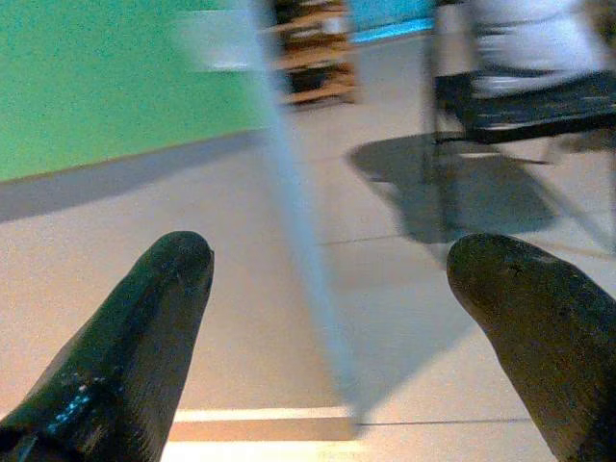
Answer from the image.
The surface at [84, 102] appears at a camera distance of 319mm.
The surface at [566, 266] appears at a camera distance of 75mm.
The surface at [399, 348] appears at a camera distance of 848mm.
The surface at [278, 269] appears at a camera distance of 458mm.
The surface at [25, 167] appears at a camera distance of 365mm.
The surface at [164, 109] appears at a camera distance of 324mm.
